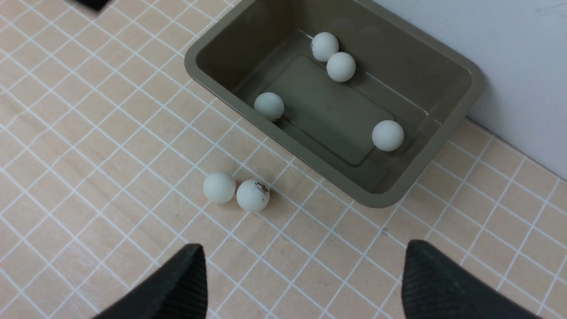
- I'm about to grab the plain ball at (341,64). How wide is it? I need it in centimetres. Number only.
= 3.9
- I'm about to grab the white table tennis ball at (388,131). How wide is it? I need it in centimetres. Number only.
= 4.0
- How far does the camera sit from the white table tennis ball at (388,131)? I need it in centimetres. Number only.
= 51.3
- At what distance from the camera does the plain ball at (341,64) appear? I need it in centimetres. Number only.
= 54.9
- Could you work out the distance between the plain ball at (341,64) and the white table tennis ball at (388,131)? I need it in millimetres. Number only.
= 115
